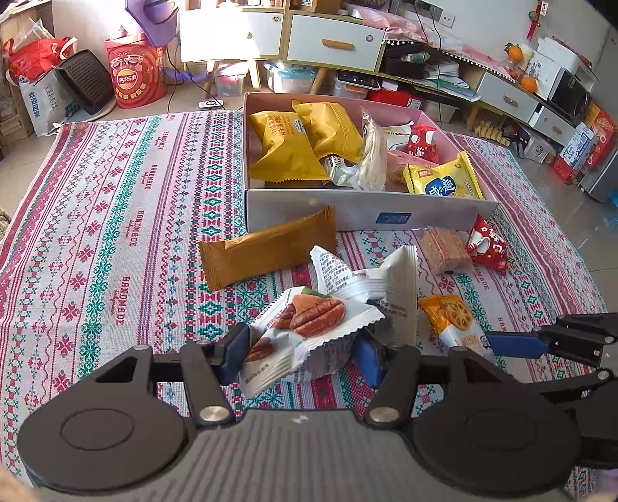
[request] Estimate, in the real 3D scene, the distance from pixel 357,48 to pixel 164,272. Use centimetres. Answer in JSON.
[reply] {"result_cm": 112.4}
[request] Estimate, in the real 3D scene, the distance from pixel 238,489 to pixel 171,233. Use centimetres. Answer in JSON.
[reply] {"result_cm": 21.7}
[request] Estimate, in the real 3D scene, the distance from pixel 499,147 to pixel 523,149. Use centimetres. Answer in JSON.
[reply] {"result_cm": 134.2}
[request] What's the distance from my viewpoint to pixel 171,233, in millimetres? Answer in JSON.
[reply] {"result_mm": 222}
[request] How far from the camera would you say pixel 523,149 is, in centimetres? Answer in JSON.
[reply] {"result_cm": 124.1}
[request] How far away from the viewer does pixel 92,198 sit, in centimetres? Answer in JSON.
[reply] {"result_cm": 23.2}
